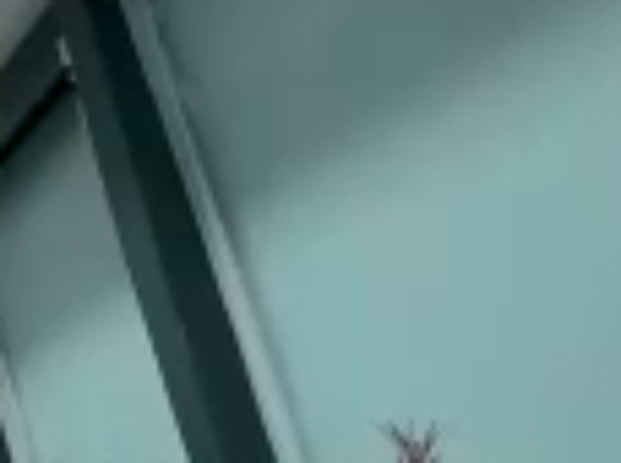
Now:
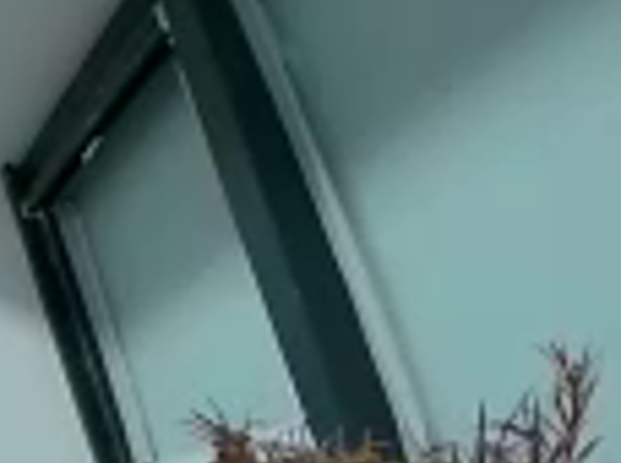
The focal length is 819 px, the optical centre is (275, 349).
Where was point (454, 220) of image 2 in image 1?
[344, 273]
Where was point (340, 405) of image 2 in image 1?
[224, 454]
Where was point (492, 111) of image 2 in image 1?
[382, 168]
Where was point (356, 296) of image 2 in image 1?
[244, 344]
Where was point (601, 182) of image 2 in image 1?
[485, 243]
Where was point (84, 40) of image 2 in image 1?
out of view
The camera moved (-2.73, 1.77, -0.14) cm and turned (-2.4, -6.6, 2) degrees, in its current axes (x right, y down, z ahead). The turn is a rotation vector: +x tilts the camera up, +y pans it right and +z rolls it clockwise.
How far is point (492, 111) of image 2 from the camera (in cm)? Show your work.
In image 1: (382, 168)
Lens distortion: too large to triangulate
Depth by eye ~ 89.8 cm
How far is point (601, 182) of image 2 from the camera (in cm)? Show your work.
In image 1: (485, 243)
Lens distortion: too large to triangulate
Depth by eye ~ 81.0 cm
